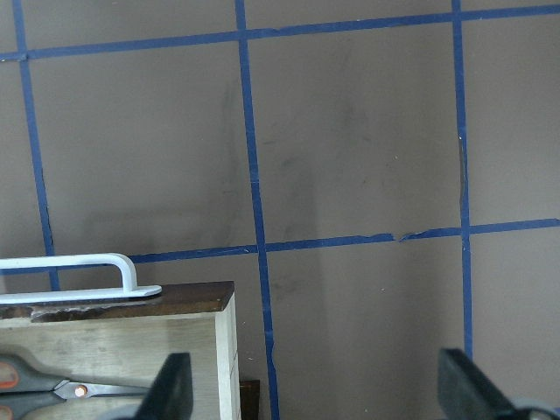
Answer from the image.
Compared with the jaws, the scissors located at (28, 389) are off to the left.
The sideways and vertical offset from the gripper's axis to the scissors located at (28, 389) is 23.4 centimetres left and 11.6 centimetres down.
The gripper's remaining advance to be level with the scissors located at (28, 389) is 18.3 centimetres.
